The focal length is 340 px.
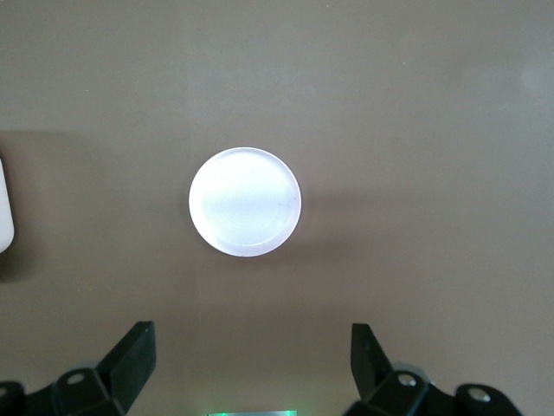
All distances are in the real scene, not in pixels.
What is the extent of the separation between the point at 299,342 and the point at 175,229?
31.4cm

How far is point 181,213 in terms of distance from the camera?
57.3 centimetres

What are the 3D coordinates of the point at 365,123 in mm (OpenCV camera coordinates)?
(143, -142, 552)

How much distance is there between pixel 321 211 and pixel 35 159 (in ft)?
1.59

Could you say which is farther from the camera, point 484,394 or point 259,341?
point 259,341

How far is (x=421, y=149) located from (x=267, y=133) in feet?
0.86

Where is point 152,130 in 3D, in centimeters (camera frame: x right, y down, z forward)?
(-20.5, -12.9, 54.2)

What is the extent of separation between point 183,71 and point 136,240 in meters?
0.29

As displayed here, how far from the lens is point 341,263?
0.60 meters

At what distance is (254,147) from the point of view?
1.818 ft

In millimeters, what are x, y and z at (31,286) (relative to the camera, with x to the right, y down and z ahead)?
(-442, 137, 593)

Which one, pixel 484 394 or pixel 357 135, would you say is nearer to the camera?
pixel 484 394

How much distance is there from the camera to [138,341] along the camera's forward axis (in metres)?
0.13

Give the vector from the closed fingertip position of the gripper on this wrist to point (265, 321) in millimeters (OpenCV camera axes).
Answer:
(-15, 147, 457)

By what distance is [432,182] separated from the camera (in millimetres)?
577

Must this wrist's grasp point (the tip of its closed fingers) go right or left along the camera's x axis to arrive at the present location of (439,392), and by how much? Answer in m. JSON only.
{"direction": "right", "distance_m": 0.063}

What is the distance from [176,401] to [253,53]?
656 millimetres

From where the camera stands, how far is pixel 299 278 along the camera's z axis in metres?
0.61

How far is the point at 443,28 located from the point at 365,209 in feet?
1.02

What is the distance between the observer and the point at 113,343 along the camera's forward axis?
62.2 centimetres

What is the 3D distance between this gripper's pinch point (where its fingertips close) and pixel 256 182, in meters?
0.41

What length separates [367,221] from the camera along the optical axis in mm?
588

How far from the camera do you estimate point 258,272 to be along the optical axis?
60.1 centimetres

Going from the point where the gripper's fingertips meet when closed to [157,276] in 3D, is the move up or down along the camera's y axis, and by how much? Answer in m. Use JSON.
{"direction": "down", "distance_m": 0.060}

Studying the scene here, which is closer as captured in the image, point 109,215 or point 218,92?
point 218,92
